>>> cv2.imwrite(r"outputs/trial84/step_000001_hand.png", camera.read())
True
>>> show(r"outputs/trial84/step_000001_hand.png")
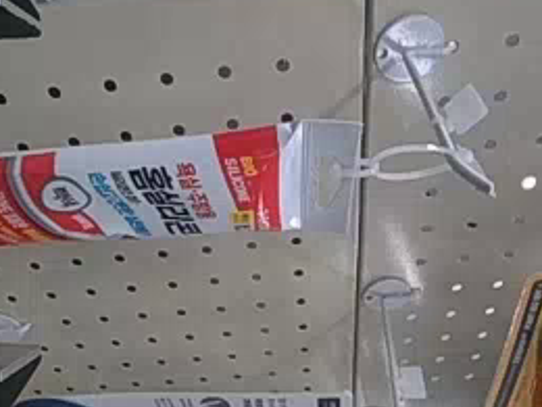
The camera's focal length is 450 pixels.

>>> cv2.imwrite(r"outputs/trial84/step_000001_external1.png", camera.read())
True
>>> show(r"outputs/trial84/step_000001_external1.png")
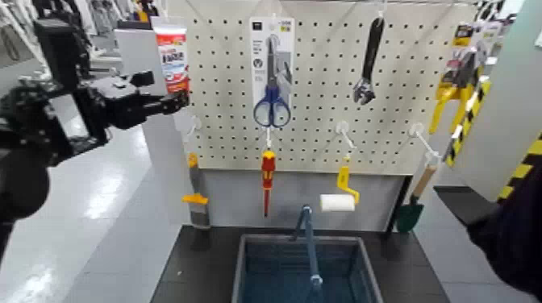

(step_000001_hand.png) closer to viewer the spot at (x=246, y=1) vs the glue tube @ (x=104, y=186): glue tube @ (x=104, y=186)
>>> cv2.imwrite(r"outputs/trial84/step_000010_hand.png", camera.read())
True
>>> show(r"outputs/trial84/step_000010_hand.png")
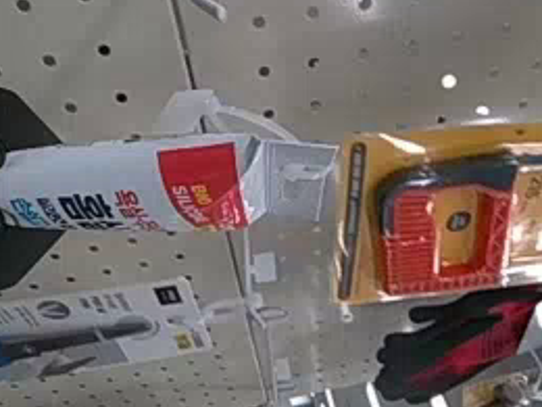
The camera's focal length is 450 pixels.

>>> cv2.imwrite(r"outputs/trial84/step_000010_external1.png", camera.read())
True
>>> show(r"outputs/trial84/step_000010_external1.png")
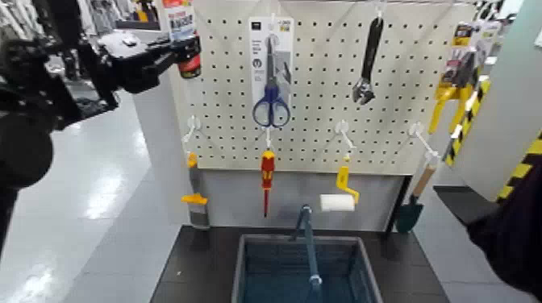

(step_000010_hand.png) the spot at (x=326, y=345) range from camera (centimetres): 52
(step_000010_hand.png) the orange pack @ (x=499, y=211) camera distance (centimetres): 25
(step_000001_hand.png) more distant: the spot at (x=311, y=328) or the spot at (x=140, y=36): spot at (x=311, y=328)
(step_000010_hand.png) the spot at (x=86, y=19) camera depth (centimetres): 22
